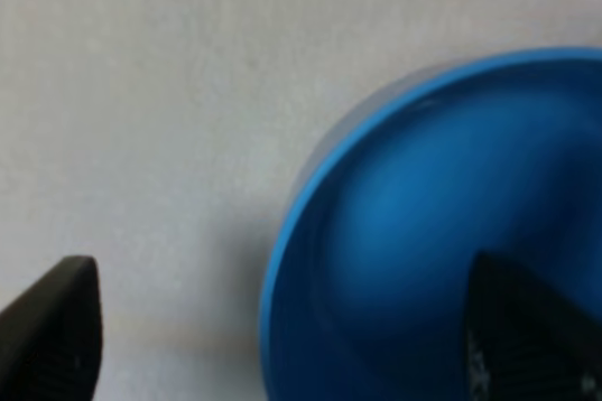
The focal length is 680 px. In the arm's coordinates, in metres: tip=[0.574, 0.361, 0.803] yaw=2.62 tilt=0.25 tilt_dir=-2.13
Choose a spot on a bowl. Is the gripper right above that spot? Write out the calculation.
Bowl: pixel (485, 155)
Where the gripper would land: (267, 199)
Error right in the image ≈ 0.061 m
Error up in the image ≈ 0.013 m
Image right, in the arm's axes = (cos(yaw), sin(yaw)) = (cos(2.62), sin(2.62)) = (-0.867, 0.498)
Image up, in the arm's axes = (-sin(yaw), cos(yaw)) = (-0.498, -0.867)
Move = error right · image right + error up · image up = 0.061 · (-0.867, 0.498) + 0.013 · (-0.498, -0.867) = (-0.059, 0.019) m
Target = tip + move = (0.574, 0.361) + (-0.059, 0.019) = (0.515, 0.380) m
Length of the move = √((-0.059)² + 0.019²) = 0.062 m
Lined up (within 0.02 m)? 0.062 ≥ 0.02, so no
